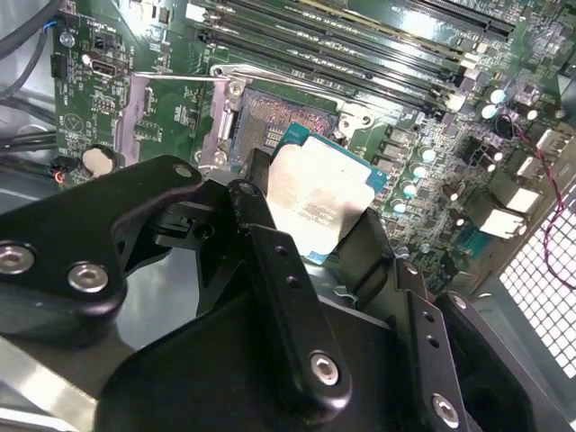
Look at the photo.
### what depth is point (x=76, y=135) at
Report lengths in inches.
Around 9.3 in.

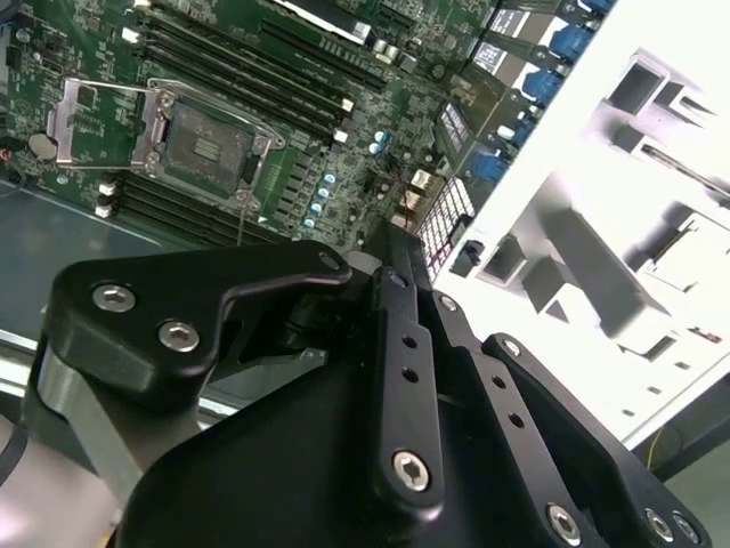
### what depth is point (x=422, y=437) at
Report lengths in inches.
Around 2.7 in.

